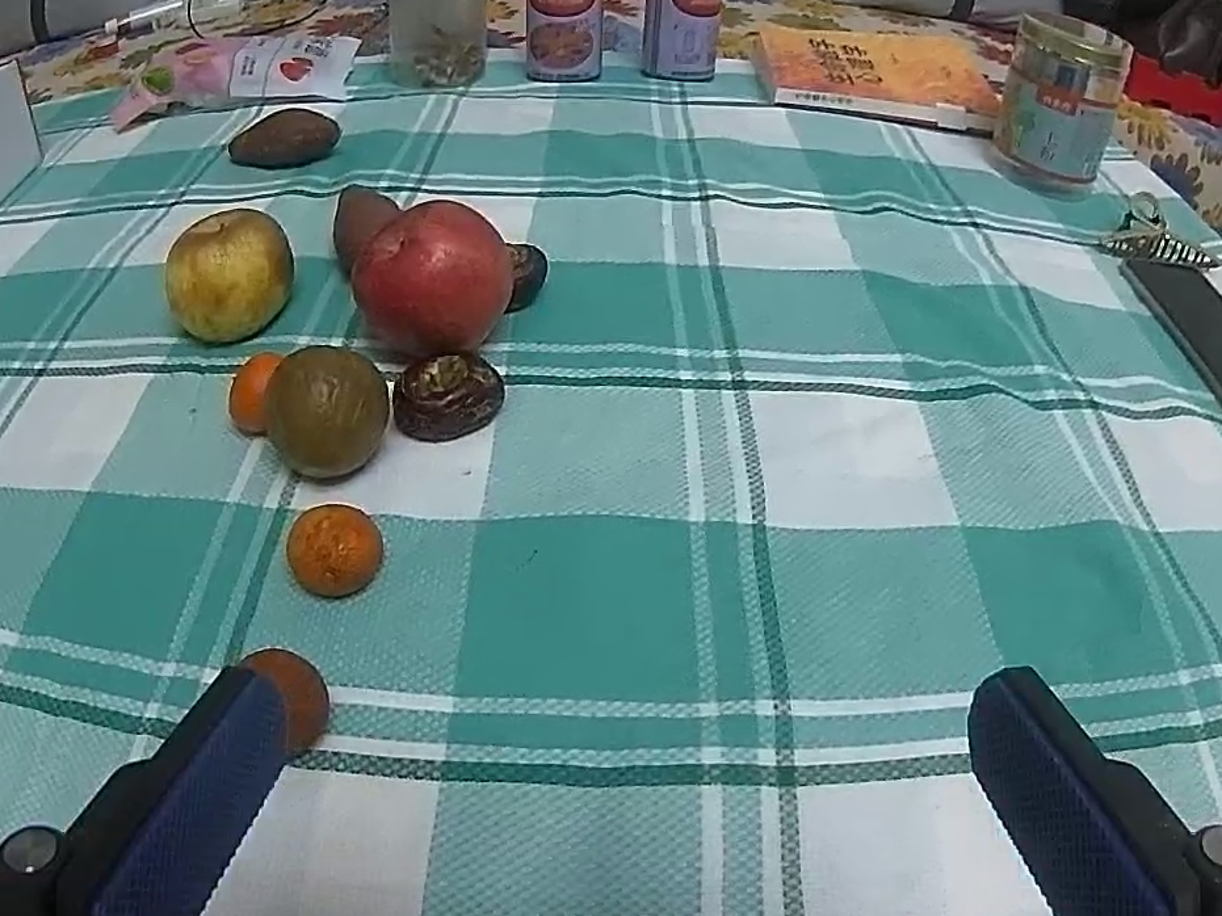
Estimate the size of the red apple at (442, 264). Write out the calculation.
True span ≈ 6.5 cm
Edge pixels: (390, 344), (478, 212)
Span in pixels = √((478 - 390)² + (344 - 212)²) = 159 px
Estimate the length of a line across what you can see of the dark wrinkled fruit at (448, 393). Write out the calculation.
True span ≈ 3.3 cm
Edge pixels: (448, 354), (448, 440)
Span in pixels = 440 - 354 = 86 px
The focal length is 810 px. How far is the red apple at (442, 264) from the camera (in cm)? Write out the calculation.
Depth = focal length × true span / span in pixels = 810 × 6.5 / 159 = 33.1 cm
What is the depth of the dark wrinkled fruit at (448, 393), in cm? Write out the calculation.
Depth = focal length × true span / span in pixels = 810 × 3.3 / 86 = 31.1 cm
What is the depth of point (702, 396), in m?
0.338
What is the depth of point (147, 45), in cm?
105.5
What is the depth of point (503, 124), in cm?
54.9
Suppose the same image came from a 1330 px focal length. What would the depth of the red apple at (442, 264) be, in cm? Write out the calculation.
Depth = focal length × true span / span in pixels = 1330 × 6.5 / 159 = 54.4 cm
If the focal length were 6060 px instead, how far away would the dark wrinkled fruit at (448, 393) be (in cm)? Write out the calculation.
Depth = focal length × true span / span in pixels = 6060 × 3.3 / 86 = 232.5 cm
